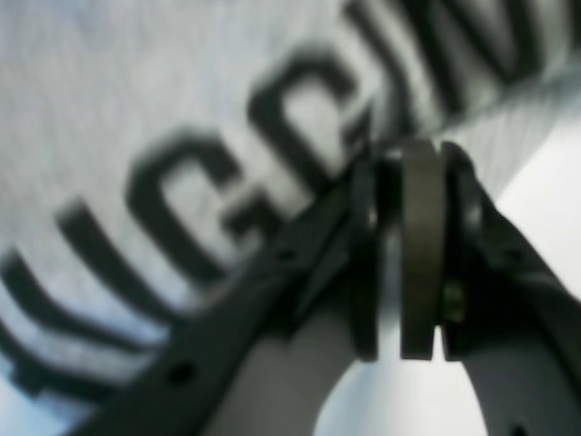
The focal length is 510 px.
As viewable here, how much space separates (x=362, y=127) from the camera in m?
0.123

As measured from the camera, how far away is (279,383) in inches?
3.04

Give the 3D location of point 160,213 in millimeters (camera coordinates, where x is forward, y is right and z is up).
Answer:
(130, -29, 1)

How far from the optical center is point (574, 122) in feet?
0.393

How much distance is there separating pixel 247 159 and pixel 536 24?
7.8 centimetres

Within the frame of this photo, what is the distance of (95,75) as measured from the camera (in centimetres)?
13.1

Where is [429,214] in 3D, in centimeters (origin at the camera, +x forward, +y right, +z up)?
(9.1, 2.6, 0.1)

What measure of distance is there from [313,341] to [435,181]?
36 mm

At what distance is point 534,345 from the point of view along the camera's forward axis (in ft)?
0.214

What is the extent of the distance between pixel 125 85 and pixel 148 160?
18mm

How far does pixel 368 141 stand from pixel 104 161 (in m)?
0.061

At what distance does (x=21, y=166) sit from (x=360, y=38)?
8.3 centimetres

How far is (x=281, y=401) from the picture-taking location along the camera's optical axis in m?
0.079

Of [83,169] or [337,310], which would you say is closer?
[337,310]

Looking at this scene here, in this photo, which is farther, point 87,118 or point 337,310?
point 87,118

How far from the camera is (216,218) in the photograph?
128mm

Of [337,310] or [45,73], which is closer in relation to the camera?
[337,310]

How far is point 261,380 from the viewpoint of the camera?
7.1 cm

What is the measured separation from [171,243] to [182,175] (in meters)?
0.016

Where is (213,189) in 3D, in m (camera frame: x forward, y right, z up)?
(0.128, -0.017, 0.007)

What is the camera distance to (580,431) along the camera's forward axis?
0.054 meters
